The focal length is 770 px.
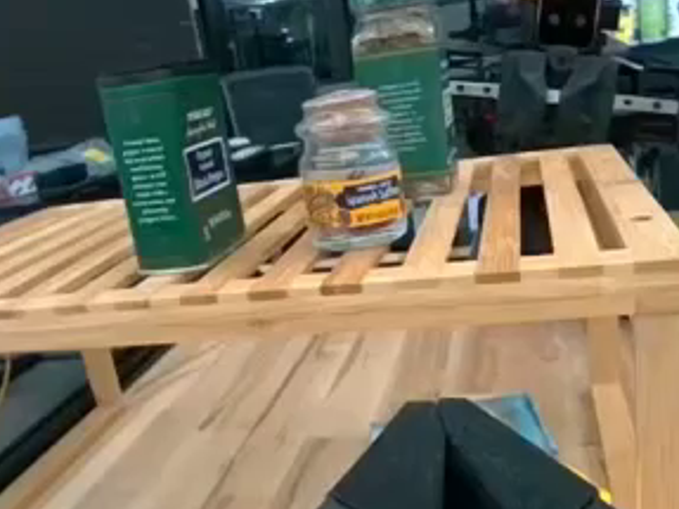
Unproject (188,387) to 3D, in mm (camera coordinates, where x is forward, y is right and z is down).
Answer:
(609, -120, 106)

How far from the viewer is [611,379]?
50.4cm

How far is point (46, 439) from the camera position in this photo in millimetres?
542

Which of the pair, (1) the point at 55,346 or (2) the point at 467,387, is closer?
(1) the point at 55,346

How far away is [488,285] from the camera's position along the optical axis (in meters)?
0.256

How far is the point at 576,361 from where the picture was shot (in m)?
0.559

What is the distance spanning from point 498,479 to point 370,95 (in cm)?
24.0

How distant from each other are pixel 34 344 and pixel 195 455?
0.721 feet

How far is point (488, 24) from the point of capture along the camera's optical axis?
0.580 meters

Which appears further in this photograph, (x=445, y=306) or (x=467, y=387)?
(x=467, y=387)

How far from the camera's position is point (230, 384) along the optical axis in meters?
0.602

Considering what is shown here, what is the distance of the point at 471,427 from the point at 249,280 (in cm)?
20.5

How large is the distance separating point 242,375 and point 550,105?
31.3 cm

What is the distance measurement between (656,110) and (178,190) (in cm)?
38.1

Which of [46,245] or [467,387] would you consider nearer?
[46,245]

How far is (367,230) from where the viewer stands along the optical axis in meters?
0.301

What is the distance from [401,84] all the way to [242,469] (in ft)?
0.844

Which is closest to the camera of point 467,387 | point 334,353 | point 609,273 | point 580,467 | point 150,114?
point 609,273

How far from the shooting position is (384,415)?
518mm

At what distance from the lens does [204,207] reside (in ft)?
1.038

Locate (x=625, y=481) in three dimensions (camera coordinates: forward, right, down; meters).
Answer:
(0.396, 0.153, 0.121)

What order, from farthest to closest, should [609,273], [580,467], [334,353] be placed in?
[334,353] → [580,467] → [609,273]

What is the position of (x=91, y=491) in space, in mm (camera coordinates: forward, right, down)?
(476, -156, 149)
